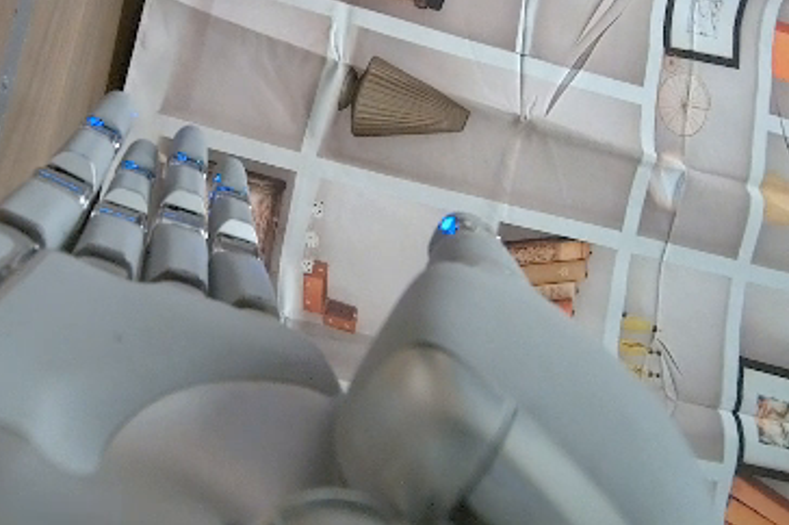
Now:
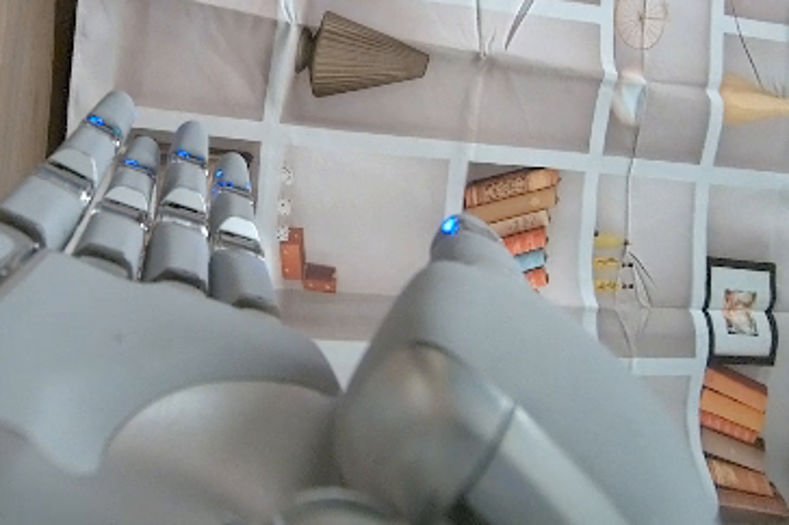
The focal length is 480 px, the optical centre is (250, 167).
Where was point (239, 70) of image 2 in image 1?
[284, 100]
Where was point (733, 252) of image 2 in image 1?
[769, 357]
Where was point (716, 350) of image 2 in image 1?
[746, 458]
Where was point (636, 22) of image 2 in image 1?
[678, 108]
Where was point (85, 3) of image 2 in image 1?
[149, 16]
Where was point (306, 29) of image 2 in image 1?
[353, 69]
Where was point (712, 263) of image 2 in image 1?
[745, 364]
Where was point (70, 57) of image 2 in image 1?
[127, 65]
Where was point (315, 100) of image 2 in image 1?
[353, 139]
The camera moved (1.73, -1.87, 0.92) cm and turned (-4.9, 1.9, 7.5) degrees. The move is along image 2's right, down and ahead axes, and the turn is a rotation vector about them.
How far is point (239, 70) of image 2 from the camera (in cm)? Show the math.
Same point in image 1: (284, 100)
Lens distortion: small
Corrected for the turn = (284, 100) rotated by (4.9, -1.9, -7.5) degrees = (257, 55)
Disparity in x = 257 - 239 = 18 px
Pixels from centre = 257 - 250 = 7 px
Depth = (focal length × move right - pixels from centre × move ahead) / disparity = (480 × 1.73 - 7 × 0.92) / 18 = (830.4 - 6.44) / 18 = 823.96 / 18 = 45.8 cm
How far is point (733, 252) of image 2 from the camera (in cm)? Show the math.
Same point in image 1: (769, 357)
Lens distortion: small, but non-square pixels can throw off triangulation
Estimated depth ≈ 54.1 cm
